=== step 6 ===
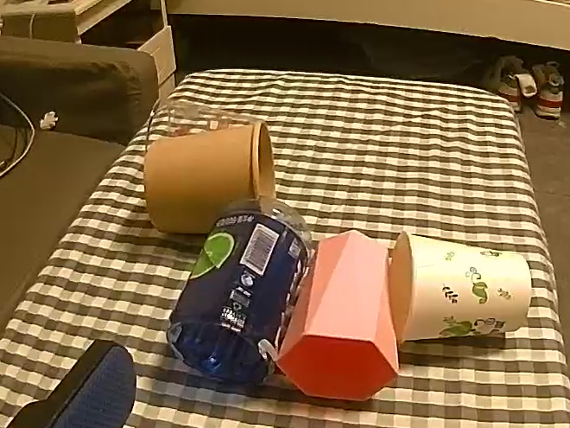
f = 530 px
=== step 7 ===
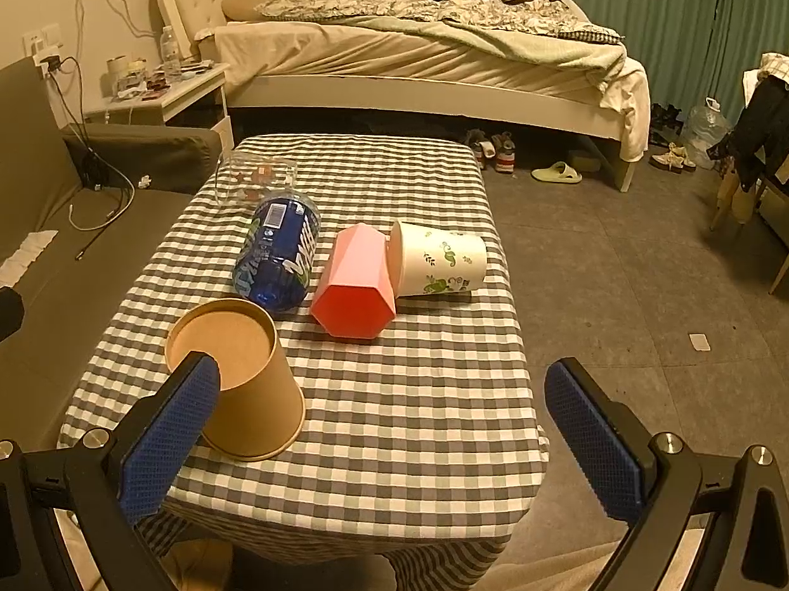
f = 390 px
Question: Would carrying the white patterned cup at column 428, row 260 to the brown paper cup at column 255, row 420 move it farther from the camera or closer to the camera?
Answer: Closer

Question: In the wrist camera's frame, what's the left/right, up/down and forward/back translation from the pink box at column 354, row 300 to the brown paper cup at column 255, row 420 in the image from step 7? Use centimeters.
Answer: 5.7 centimetres to the left, 6.7 centimetres down, 8.6 centimetres back

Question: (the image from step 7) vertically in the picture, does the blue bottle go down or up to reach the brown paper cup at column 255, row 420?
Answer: Down

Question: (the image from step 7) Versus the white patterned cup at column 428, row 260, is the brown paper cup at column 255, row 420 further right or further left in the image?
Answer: Left

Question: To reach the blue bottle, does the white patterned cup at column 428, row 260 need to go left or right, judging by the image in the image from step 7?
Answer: Left

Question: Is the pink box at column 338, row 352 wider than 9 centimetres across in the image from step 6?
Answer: No

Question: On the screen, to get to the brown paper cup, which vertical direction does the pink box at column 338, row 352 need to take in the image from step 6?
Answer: Up

